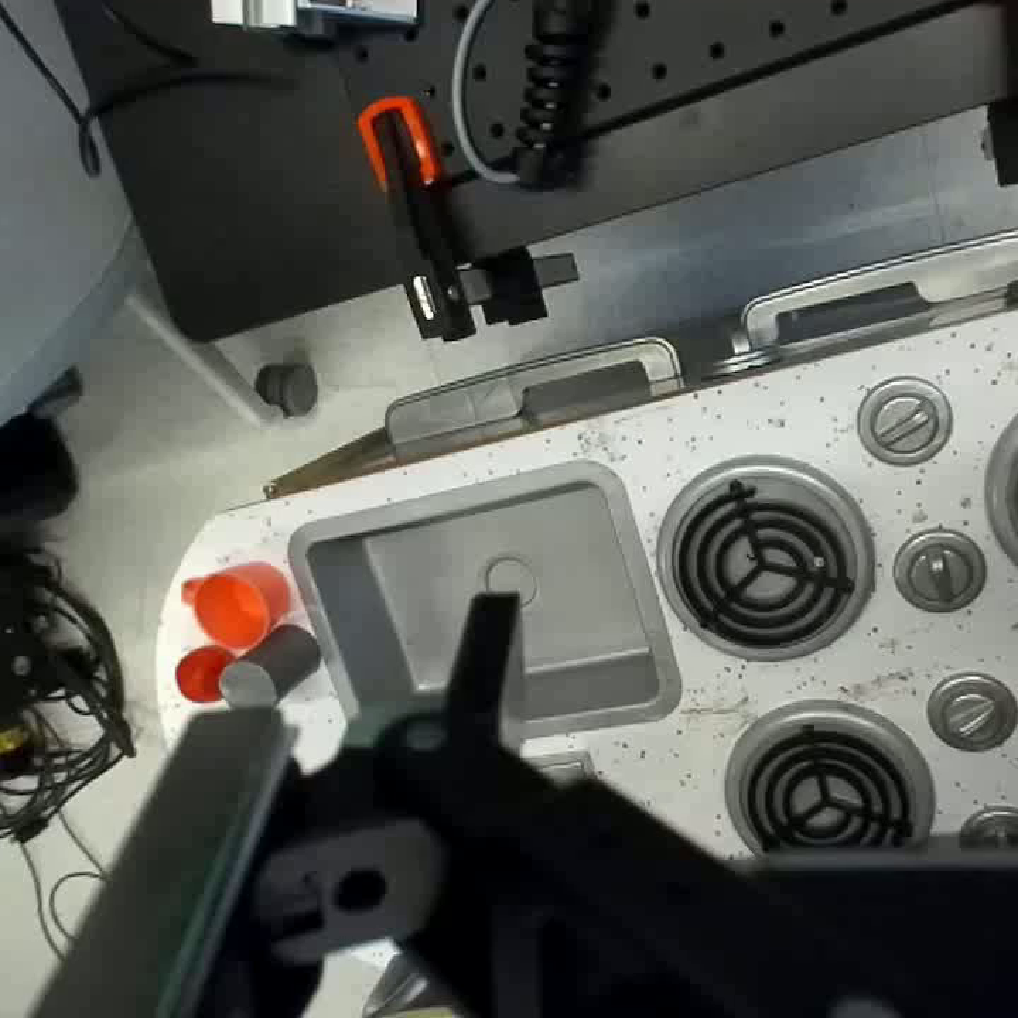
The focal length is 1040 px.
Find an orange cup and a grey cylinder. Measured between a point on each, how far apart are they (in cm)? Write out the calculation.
Orange cup: at (241, 598), depth ≈ 70.7 cm
Grey cylinder: at (277, 662), depth ≈ 69.8 cm
Difference across the image ≈ 5.1 cm
Depth difference = 70.7 - 69.8 = 0.9 cm
Distance = √(difference across the image² + depth difference²) = √(5.1² + 0.9²) = 5.2 cm
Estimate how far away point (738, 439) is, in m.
0.63
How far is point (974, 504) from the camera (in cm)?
61.2
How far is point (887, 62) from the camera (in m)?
0.42
